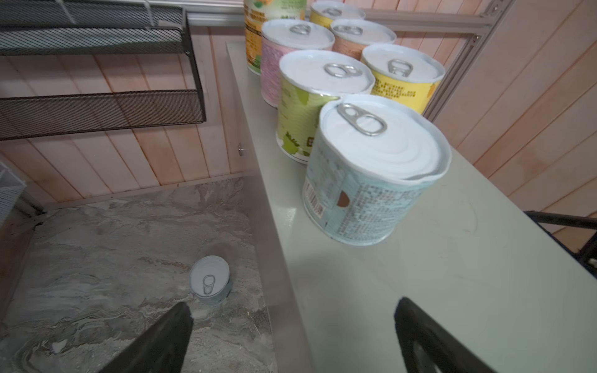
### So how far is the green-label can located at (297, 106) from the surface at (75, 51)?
0.320 m

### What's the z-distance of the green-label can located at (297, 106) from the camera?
0.155 m

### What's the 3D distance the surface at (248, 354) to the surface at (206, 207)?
0.333 m

